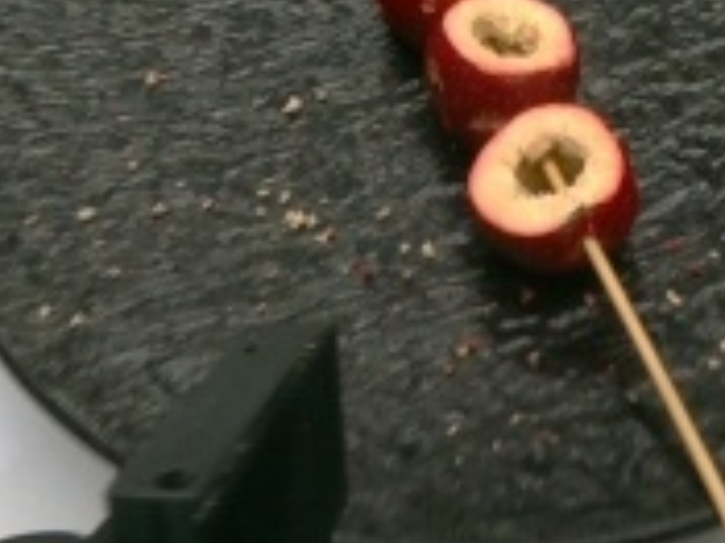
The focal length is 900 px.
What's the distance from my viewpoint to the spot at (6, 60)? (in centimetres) 19.0
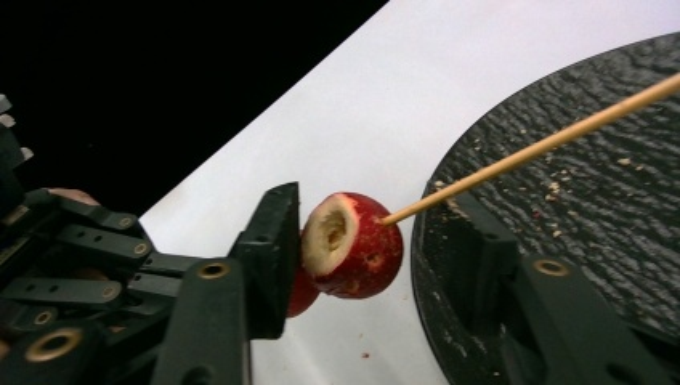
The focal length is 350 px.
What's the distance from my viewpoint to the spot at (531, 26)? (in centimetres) 27.1
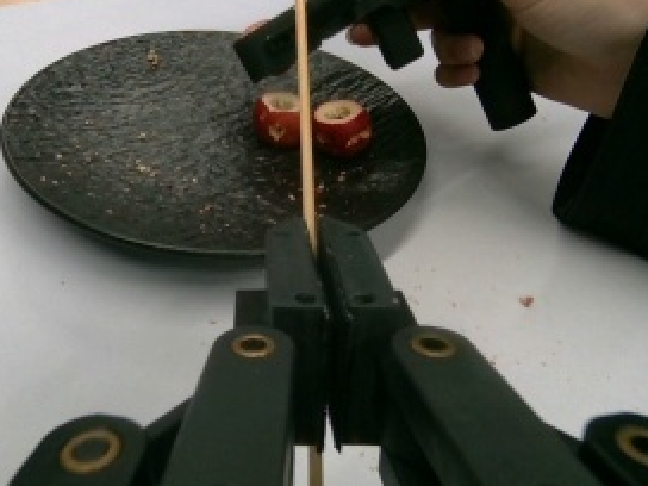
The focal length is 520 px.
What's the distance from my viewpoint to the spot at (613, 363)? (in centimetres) 21.2
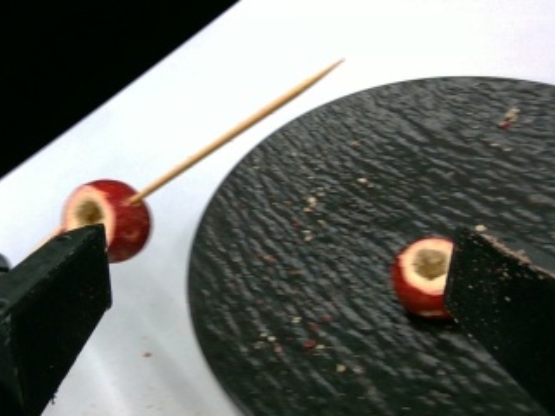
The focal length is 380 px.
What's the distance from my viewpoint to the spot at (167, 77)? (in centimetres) 43.8
